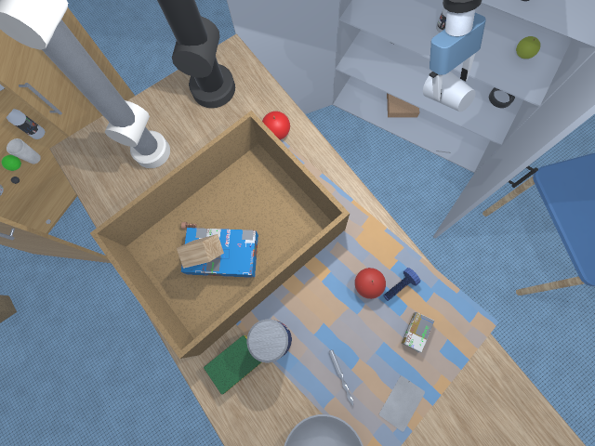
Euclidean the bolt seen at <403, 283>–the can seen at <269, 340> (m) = 0.296
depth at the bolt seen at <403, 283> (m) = 0.769
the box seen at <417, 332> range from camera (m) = 0.742
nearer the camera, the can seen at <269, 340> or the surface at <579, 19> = can seen at <269, 340>
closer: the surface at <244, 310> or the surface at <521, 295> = surface at <244, 310>
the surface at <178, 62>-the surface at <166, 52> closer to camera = surface at <178, 62>
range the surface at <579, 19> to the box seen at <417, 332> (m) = 1.011
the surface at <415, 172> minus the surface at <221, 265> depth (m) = 1.083
